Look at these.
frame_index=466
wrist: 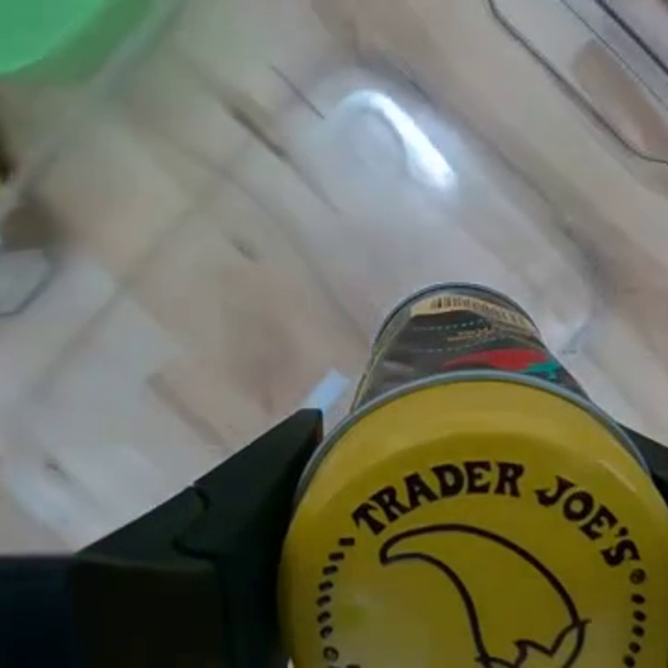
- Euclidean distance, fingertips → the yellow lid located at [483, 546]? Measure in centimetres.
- The gap is 4.3 cm.
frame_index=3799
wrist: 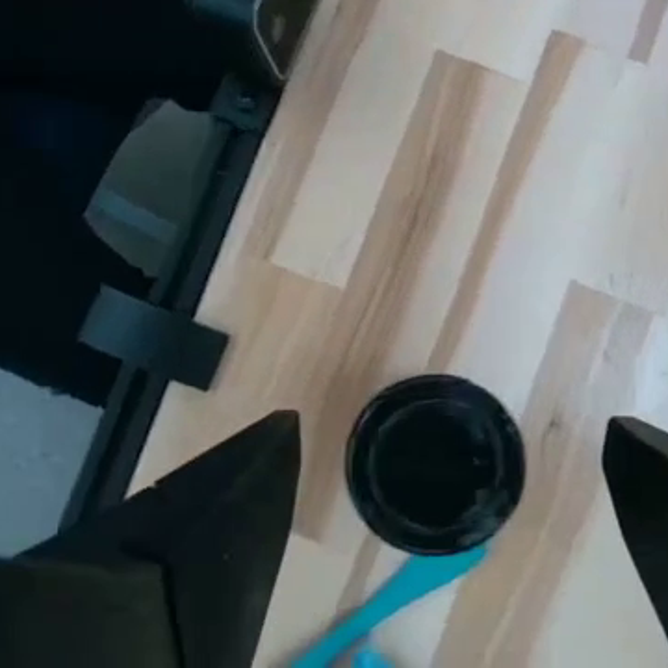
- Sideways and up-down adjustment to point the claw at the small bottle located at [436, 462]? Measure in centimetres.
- Slide 0.2 cm left and 2.4 cm down.
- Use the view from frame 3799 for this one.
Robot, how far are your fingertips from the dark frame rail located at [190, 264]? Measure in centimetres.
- 18.0 cm, roughly.
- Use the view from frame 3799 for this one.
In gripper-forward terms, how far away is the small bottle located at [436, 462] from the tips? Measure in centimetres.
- 3.0 cm or so.
